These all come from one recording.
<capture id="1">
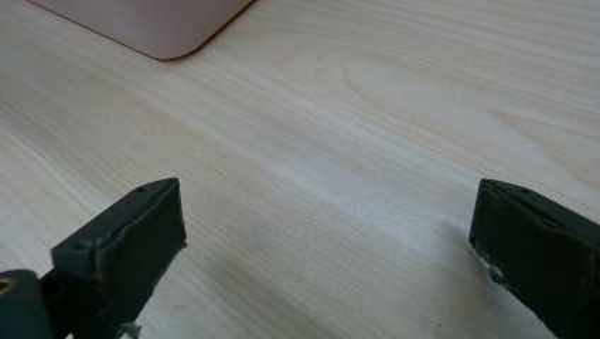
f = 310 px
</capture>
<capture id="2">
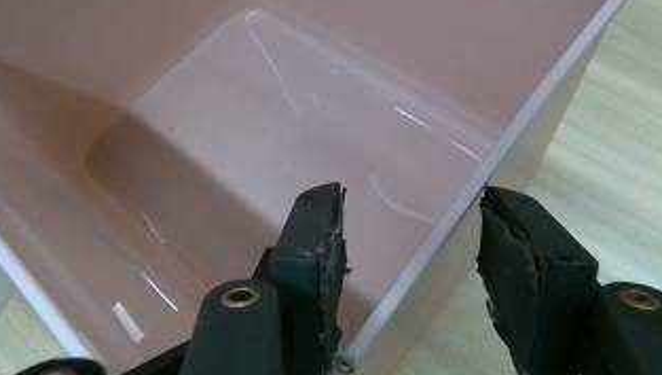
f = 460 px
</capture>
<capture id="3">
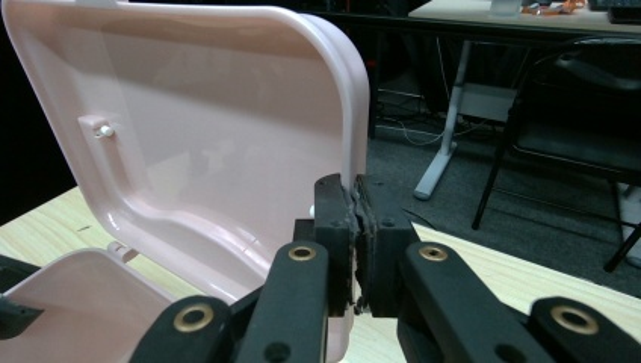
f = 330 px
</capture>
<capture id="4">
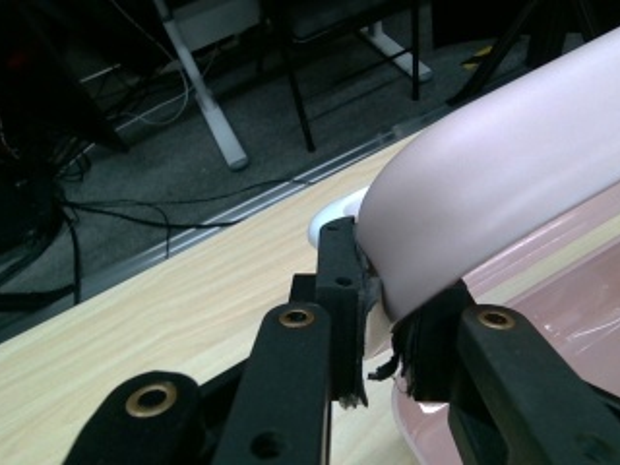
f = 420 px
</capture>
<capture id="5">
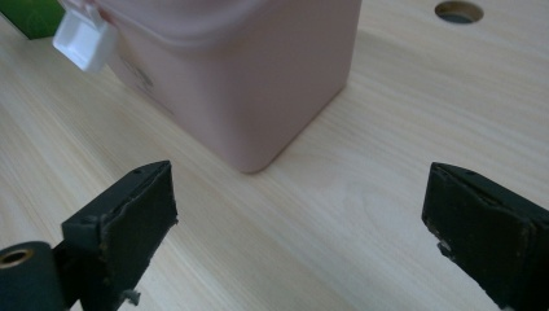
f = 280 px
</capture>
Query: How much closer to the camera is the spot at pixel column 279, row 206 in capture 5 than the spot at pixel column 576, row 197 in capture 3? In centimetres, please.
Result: 117.6
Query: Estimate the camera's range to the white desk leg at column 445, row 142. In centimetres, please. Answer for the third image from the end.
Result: 160.1
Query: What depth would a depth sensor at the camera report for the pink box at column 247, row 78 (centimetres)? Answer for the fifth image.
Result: 15.0
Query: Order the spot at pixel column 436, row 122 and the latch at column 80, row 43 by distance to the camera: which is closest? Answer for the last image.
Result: latch at column 80, row 43
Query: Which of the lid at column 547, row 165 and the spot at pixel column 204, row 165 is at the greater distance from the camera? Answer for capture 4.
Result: spot at pixel column 204, row 165
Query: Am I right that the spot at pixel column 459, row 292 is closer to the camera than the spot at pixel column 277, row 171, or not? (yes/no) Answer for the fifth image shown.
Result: Yes.
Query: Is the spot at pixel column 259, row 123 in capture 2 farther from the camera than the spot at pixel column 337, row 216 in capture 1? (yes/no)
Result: Yes.
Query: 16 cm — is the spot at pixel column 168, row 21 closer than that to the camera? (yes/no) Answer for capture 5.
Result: Yes.
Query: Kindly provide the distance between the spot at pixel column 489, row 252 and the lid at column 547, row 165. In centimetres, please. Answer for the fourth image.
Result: 1.8
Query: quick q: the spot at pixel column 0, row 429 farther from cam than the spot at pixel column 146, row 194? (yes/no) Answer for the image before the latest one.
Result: No.
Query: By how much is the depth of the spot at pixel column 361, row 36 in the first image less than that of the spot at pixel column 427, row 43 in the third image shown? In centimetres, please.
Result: 155.5
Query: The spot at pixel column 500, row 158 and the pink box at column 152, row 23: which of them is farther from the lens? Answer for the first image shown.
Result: pink box at column 152, row 23
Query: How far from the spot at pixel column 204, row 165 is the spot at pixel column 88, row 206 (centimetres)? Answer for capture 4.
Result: 42.5
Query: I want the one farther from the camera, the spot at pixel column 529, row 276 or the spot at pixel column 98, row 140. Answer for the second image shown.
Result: spot at pixel column 98, row 140
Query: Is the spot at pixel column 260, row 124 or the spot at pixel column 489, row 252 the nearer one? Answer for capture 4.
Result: spot at pixel column 489, row 252
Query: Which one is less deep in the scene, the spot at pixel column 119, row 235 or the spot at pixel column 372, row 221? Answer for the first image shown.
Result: spot at pixel column 119, row 235
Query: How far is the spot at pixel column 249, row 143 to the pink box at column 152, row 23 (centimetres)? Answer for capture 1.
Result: 7.7
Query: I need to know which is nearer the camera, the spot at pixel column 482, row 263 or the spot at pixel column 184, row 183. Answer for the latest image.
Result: spot at pixel column 482, row 263
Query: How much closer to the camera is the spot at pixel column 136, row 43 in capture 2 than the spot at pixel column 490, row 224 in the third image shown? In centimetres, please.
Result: 102.7
